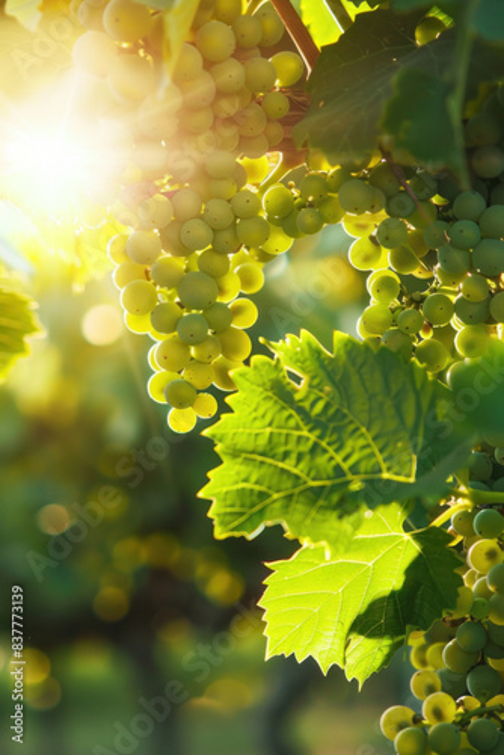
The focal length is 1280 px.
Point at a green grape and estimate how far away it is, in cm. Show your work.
Position in the image: (94, 53)
Edges: (88, 32), (101, 76)
Size in pixels = √((101 − 88)² + (76 − 32)²) = 46 px
Real size ≈ 1.7 cm
Depth = focal length × real size ÷ size in pixels = 1280 × 1.7 ÷ 46 = 47.3 cm
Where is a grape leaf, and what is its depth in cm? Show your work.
Position in the image: (328, 438)
Edges: (201, 493), (448, 402)
Size in pixels = √((448 − 201)² + (493 − 402)²) = 263 px
Real size ≈ 10.2 cm
Depth = focal length × real size ÷ size in pixels = 1280 × 10.2 ÷ 263 = 49.6 cm
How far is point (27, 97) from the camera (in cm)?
52.9
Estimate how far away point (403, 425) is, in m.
0.50
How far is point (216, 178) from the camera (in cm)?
52.3
